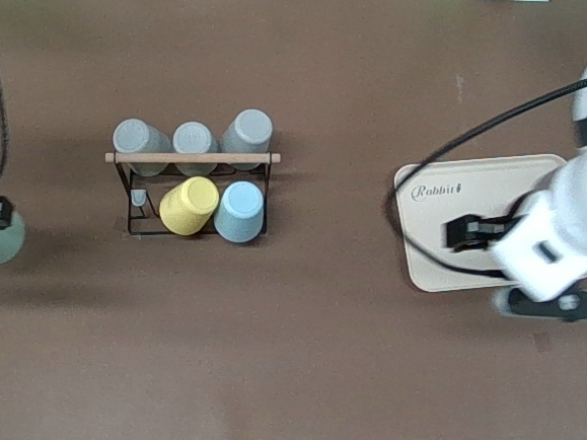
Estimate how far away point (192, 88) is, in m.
1.194
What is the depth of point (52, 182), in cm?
114.0
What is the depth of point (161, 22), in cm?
123.6
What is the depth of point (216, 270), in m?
1.087
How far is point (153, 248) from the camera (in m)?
1.100
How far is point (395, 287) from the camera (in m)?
1.079
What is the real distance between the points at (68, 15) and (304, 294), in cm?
68.2
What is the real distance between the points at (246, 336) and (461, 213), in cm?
41.9
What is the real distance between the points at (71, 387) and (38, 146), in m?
0.420
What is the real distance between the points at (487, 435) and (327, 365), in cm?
25.6
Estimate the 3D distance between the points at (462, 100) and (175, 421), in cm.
74.0
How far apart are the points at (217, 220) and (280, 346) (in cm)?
23.1
